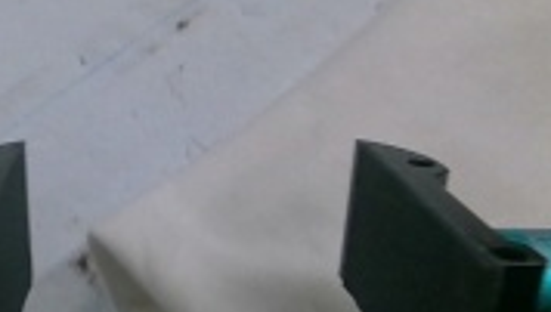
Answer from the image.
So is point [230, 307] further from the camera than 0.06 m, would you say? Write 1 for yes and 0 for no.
1
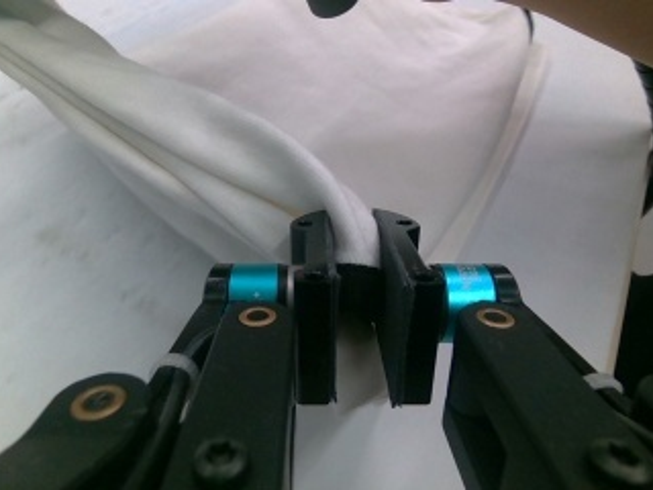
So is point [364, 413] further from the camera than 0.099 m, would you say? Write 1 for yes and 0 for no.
1
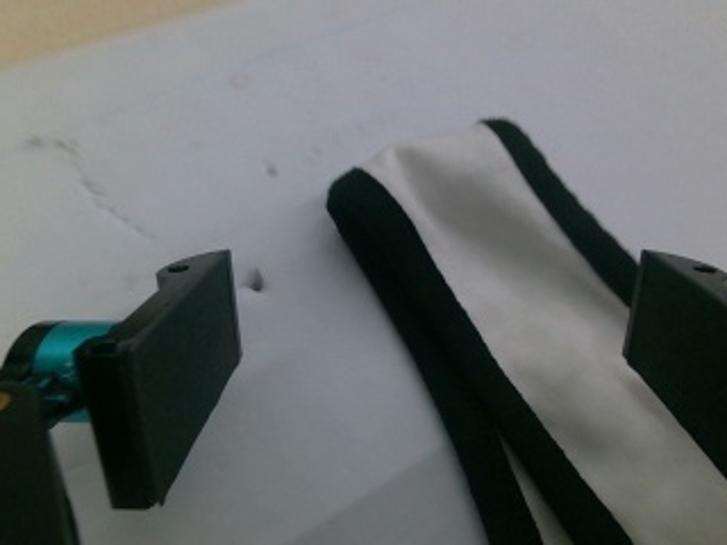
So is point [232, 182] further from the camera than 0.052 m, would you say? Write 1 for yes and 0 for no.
1
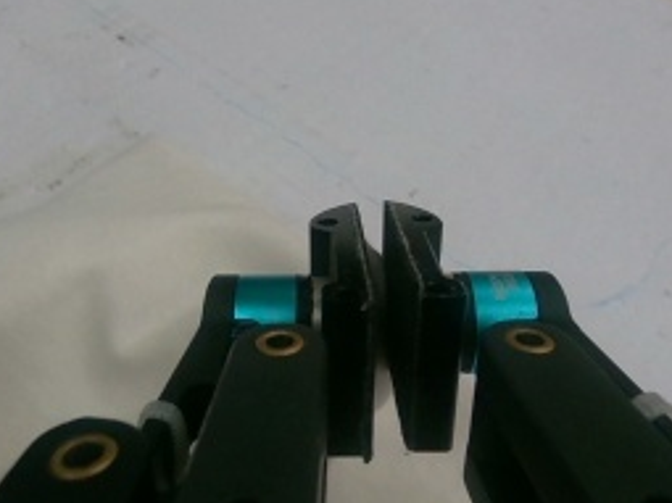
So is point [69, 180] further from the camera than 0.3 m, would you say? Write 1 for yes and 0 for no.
0
